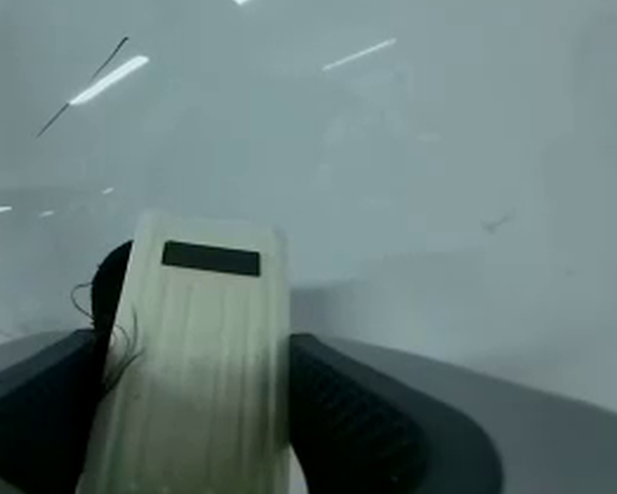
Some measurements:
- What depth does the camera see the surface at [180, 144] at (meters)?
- 0.213 m
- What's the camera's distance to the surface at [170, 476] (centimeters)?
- 8.5 cm
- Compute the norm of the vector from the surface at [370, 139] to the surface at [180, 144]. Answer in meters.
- 0.118 m
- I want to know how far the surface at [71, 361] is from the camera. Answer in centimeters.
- 7.1 cm
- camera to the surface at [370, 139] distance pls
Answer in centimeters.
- 19.3 cm
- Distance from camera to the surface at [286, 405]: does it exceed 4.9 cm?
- yes
